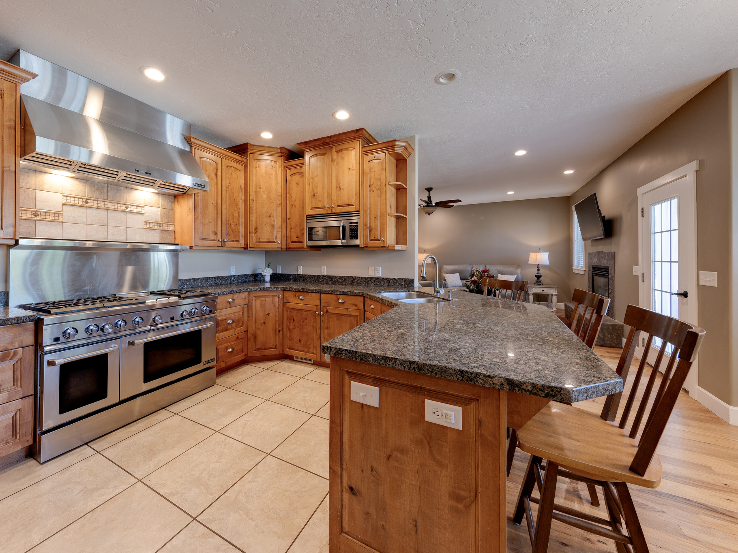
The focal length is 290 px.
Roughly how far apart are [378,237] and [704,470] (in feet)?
9.63

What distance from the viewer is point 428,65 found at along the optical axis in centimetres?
213

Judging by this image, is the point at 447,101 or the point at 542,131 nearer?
the point at 447,101

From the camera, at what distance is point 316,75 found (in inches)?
89.9

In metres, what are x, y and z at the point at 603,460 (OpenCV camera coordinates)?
(0.75, 0.59, 0.92)

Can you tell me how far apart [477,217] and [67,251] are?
24.7 ft

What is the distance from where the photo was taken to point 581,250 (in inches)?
238

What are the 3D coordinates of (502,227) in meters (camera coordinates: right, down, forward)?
(3.40, -1.24, 7.36)

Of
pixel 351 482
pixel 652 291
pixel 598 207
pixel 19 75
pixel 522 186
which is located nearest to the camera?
pixel 351 482

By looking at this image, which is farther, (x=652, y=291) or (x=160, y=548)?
(x=652, y=291)

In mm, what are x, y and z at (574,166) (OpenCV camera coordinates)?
(3225, -1720, 4497)

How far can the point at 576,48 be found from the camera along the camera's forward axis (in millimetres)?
1934

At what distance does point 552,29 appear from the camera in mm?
1789

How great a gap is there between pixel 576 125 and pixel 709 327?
2.26 metres

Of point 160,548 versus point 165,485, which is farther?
point 165,485

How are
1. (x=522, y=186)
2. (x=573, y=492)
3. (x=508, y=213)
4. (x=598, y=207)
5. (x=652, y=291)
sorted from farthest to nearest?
(x=508, y=213)
(x=522, y=186)
(x=598, y=207)
(x=652, y=291)
(x=573, y=492)

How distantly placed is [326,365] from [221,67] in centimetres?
287

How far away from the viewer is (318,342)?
11.0 feet

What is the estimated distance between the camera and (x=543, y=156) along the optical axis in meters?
4.07

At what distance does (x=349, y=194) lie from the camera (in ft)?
10.9

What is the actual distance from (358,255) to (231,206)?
1600 millimetres

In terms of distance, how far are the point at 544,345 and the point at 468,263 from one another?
6.92 metres

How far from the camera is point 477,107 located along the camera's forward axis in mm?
2717
